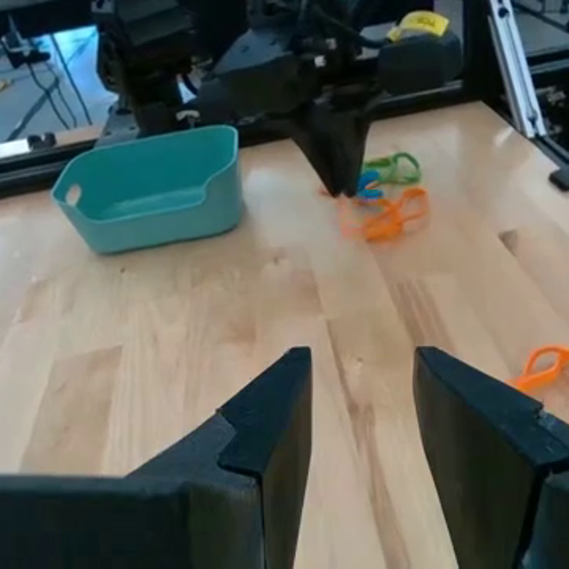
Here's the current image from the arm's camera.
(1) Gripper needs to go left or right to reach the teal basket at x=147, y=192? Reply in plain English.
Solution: Confirmed: left.
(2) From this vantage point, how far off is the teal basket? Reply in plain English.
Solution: The depth is 490 millimeters.
